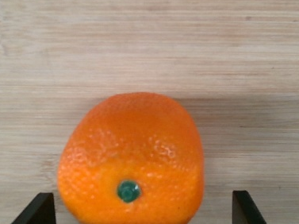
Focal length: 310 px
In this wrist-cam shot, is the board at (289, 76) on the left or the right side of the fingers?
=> right
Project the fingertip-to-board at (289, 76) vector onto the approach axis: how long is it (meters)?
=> 0.007
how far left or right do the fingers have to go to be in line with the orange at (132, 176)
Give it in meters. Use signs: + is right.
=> -0.002
